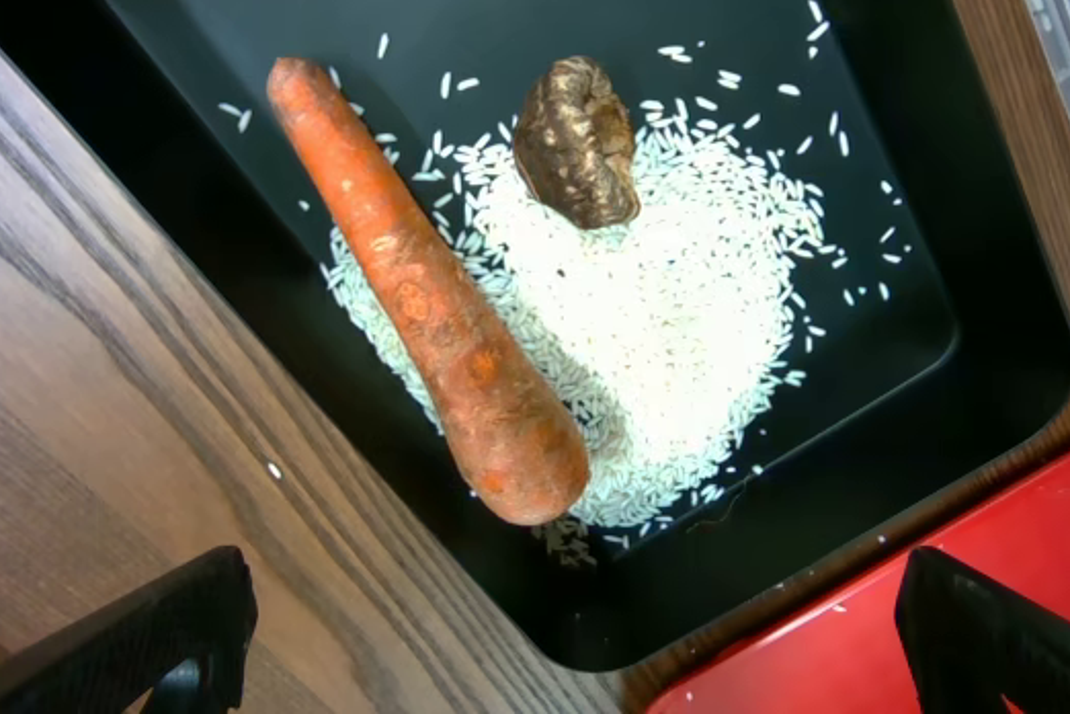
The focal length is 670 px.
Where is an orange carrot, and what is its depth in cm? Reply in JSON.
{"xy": [435, 323], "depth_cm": 17.8}
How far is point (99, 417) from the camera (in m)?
0.21
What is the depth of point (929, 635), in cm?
8.7
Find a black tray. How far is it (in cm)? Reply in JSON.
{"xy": [890, 417], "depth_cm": 22.8}
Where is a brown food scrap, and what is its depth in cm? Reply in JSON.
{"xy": [577, 138], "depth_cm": 16.1}
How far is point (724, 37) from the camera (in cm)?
18.7
